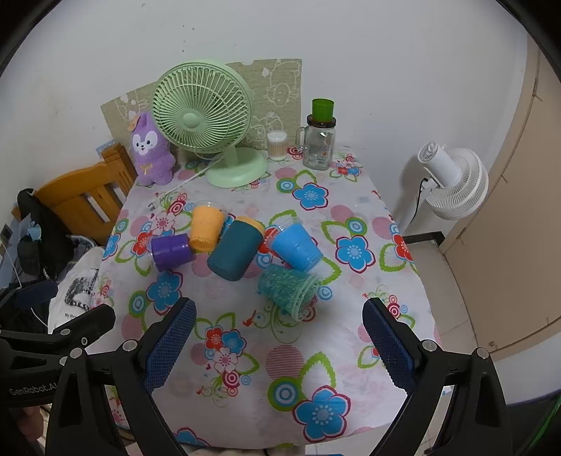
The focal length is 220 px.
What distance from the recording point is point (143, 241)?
0.440 meters

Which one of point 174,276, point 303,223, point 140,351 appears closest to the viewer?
point 140,351

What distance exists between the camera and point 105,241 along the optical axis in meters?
0.792

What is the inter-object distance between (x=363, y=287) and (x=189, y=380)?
33.7 cm

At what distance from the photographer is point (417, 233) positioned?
3.932 feet

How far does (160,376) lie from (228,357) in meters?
0.266

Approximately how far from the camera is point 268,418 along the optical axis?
9.39 inches

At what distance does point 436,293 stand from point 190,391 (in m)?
1.379

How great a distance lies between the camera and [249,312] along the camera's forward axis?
0.343 meters

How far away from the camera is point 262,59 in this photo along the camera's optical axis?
1.334 ft

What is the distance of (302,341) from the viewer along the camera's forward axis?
31.1 cm

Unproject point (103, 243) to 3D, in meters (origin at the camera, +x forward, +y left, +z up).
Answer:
(0.801, 0.860, -0.019)

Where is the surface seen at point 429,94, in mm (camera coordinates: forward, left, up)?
(472, -513, 496)

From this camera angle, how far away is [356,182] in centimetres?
52.6

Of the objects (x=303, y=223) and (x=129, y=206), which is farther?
(x=129, y=206)

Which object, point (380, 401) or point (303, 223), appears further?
point (303, 223)

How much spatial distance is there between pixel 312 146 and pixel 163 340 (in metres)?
0.525

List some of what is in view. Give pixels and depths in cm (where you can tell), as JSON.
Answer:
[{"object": "orange cup", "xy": [207, 228], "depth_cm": 38.5}, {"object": "light blue cup", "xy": [296, 246], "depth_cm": 35.1}, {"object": "purple cup", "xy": [171, 252], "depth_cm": 35.7}, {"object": "teal mesh cup", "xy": [287, 288]}, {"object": "dark teal cup", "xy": [235, 247], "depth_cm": 35.8}]
